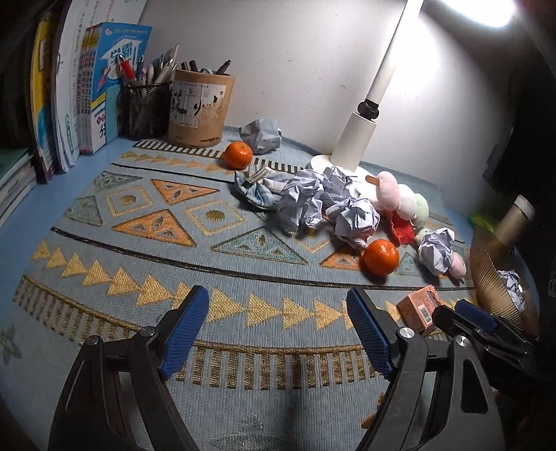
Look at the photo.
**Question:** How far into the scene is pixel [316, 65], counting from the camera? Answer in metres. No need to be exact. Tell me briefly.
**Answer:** The camera is separated from pixel [316, 65] by 0.28 metres.

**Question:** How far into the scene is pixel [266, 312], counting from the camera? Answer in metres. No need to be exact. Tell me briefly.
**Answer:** The camera is separated from pixel [266, 312] by 0.15 metres.

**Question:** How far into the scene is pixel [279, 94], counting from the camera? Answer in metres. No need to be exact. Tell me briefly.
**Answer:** The camera is separated from pixel [279, 94] by 0.32 metres.

